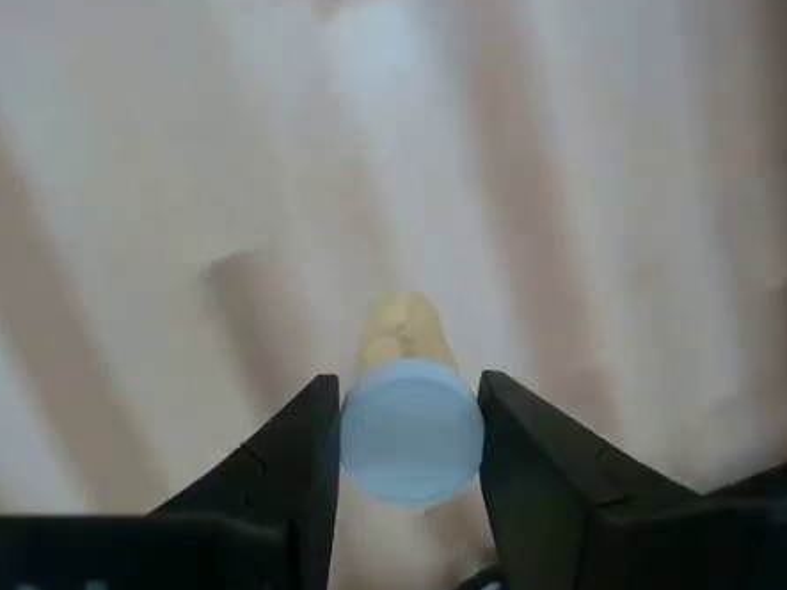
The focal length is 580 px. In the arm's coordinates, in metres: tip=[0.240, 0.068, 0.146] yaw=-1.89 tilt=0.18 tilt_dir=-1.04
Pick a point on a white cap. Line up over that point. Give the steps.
White cap: at (413, 425)
Going straight down, the gripper lands at: (399, 400)
Error right in the image ≈ -0.002 m
Error up in the image ≈ 0.002 m
Image right, in the arm's axes = (cos(yaw), sin(yaw)) = (cos(-1.89), sin(-1.89)) = (-0.314, -0.949)
Image up, in the arm's axes = (-sin(yaw), cos(yaw)) = (0.949, -0.314)
Move = error right × image right + error up × image up = -0.002 × (-0.314, -0.949) + 0.002 × (0.949, -0.314) = (0.003, 0.001) m
Target = tip + move = (0.240, 0.068) + (0.003, 0.001) = (0.243, 0.069) m
Distance to move = √(0.003² + 0.001²) = 0.003 m
Lined up before moving (within 0.02 m)? 0.003 < 0.02, so yes
